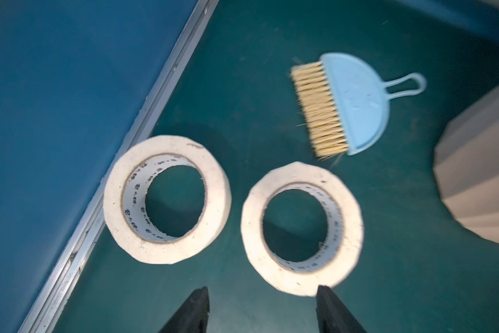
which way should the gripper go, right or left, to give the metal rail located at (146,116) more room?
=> right
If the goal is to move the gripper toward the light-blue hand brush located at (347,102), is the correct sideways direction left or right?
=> right
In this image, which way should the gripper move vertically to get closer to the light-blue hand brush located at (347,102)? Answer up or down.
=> up
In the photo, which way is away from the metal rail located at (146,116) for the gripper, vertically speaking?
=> down
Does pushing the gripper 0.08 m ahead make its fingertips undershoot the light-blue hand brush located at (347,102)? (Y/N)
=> Y
